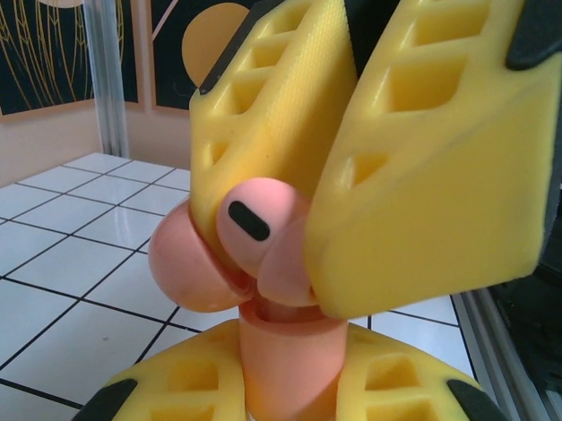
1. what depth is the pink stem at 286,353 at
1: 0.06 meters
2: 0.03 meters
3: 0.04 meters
1
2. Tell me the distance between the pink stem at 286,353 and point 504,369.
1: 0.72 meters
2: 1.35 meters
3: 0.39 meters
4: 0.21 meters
3
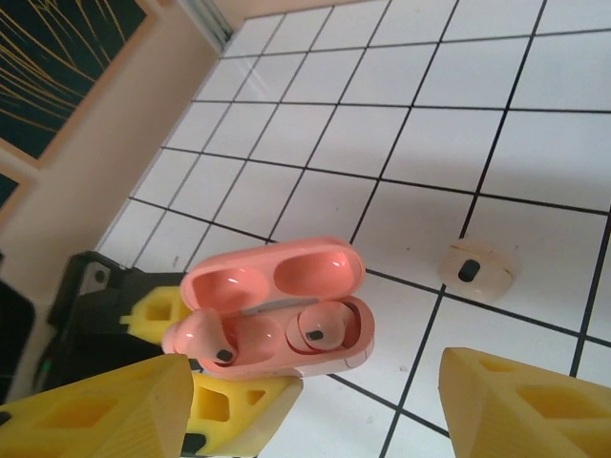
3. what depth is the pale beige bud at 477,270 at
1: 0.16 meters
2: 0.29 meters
2
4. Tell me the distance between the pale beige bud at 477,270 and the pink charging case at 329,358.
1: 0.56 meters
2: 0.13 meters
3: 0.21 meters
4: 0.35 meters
3
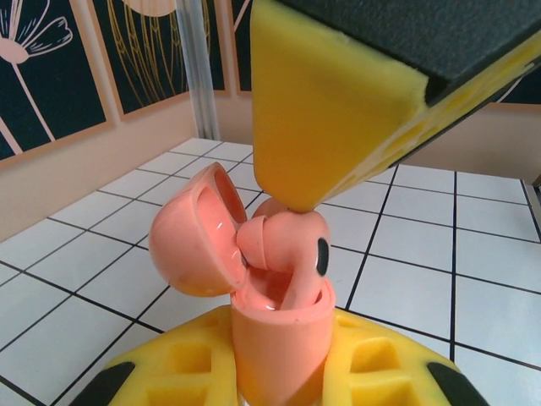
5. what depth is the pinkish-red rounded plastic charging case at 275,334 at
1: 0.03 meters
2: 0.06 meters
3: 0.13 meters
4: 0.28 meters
2
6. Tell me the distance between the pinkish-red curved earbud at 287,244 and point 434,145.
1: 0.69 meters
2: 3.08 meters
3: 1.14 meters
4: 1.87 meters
1
